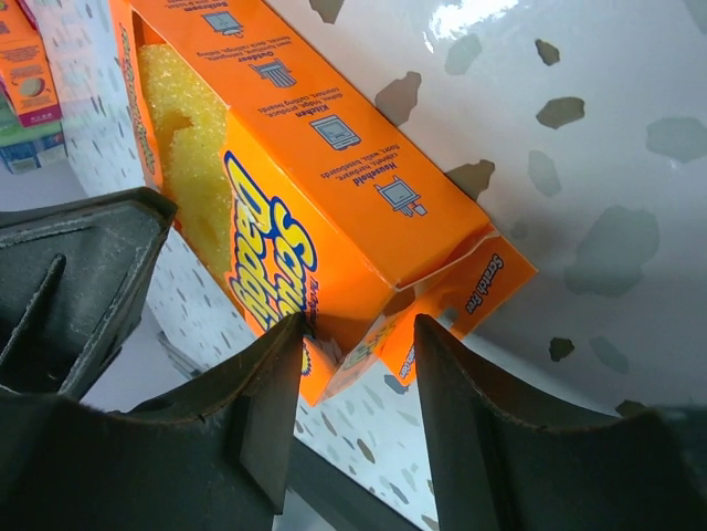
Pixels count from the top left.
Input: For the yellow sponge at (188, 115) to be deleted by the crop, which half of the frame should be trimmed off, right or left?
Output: Left
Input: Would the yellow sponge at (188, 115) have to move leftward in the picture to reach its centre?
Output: No
